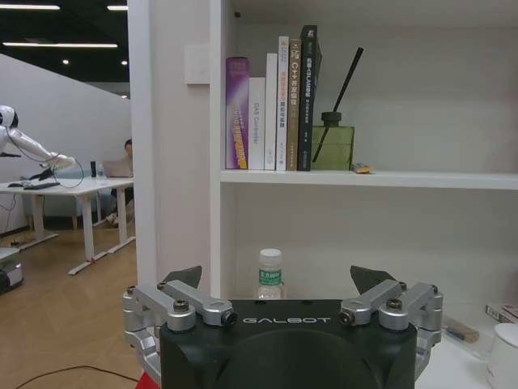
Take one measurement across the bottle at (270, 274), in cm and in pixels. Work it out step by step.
Physical size: about 3.9 cm
Edge pixels: (259, 274), (281, 274)
Apparent size = 281 - 259 = 22 px
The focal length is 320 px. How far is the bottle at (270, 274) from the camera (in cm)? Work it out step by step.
Depth = focal length * physical size / apparent size = 320 * 3.9 / 22 = 56.7 cm
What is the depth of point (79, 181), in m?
3.359
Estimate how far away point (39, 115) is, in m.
3.983
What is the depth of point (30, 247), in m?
3.402
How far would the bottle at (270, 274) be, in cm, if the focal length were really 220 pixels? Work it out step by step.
Depth = focal length * physical size / apparent size = 220 * 3.9 / 22 = 39.0 cm
